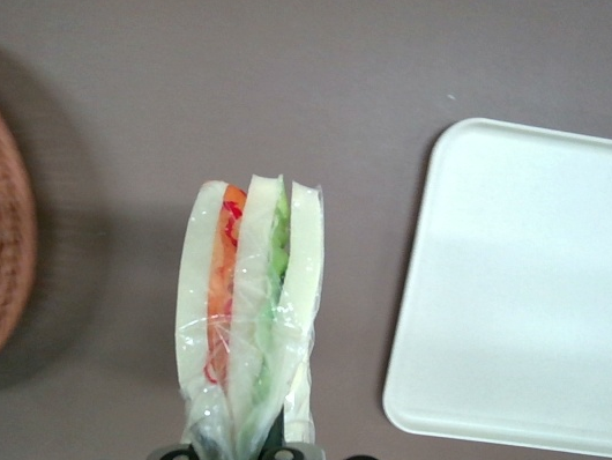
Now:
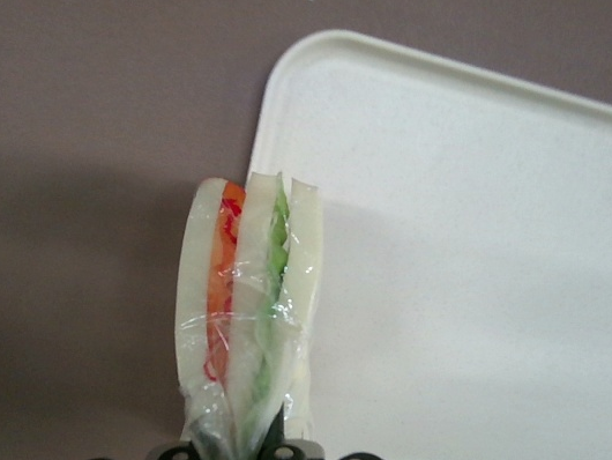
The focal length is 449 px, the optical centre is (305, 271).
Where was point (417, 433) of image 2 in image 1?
[531, 373]
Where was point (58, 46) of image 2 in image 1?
[302, 143]
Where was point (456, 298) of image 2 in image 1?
[553, 279]
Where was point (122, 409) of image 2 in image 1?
[336, 368]
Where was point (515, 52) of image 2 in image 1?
[583, 118]
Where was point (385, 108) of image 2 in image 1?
[501, 161]
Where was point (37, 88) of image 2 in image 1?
[289, 169]
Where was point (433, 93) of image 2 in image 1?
[532, 149]
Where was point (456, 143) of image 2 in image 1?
[548, 179]
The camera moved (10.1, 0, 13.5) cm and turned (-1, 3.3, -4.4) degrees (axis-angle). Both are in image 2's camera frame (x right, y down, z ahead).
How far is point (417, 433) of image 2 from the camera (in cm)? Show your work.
Match in image 1: (531, 373)
Lens distortion: small
With the camera's turn undone = (531, 373) rotated by (1, -3.3, 4.4) degrees = (491, 378)
Parallax in x = 491 − 417 = 74 px
Pixels from centre = 491 − 305 = 186 px
Depth = (focal length × move right − pixels from centre × move ahead) / parallax = (449 × 10.1 − 186 × 13.5) / 74 = (4534.9 − 2511) / 74 = 2023.9 / 74 = 27.4 cm
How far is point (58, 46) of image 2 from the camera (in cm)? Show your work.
Match in image 1: (302, 143)
Lens distortion: small
With the camera's turn undone = (302, 143) rotated by (1, -3.3, 4.4) degrees = (286, 133)
Parallax in x = 286 − 58 = 228 px
Pixels from centre = 286 − 305 = -19 px
Depth = (focal length × move right − pixels from centre × move ahead) / parallax = (449 × 10.1 − (-19) × 13.5) / 228 = (4534.9 − (-256.5)) / 228 = 4791.4 / 228 = 21.0 cm
